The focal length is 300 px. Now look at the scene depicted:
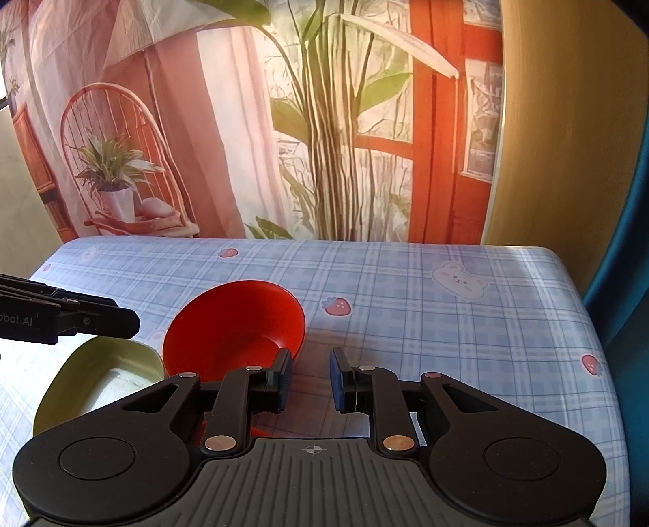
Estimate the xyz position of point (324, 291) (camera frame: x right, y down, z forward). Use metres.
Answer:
(0.012, 0.008, 0.316)

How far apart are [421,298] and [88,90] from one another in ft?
2.280

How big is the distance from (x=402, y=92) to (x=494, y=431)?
354mm

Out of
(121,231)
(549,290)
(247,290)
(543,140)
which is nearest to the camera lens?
(247,290)

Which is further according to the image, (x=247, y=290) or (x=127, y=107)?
(x=127, y=107)

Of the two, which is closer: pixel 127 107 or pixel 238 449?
pixel 238 449

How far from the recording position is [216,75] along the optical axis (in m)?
0.337

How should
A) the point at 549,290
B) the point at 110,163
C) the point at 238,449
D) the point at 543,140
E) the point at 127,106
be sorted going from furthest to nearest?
the point at 110,163 > the point at 127,106 > the point at 543,140 > the point at 549,290 > the point at 238,449

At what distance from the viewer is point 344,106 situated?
0.325 metres

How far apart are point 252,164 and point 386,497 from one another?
18.05 inches

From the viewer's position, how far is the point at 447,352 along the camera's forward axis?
0.241 m

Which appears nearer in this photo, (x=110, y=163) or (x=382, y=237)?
(x=382, y=237)

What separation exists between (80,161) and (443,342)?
2.689 feet

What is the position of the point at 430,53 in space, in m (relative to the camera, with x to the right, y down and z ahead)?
(0.131, -0.257, 0.248)

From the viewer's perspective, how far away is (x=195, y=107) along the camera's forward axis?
382mm

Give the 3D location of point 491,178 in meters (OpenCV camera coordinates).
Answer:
(0.222, -0.132, 0.316)

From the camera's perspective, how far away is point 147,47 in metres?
0.314

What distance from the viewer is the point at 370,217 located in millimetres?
425

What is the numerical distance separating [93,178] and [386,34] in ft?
2.258

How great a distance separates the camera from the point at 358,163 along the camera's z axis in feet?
1.230

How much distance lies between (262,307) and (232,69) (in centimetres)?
32.9

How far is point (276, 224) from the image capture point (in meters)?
0.496

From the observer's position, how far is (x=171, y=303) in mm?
330
